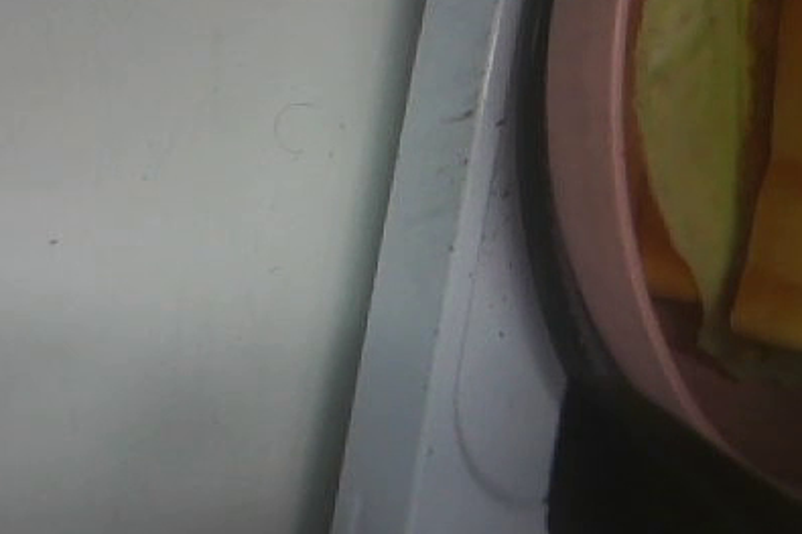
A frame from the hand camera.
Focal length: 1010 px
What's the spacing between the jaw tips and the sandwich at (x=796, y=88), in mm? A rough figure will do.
The sandwich at (x=796, y=88) is 168 mm away.
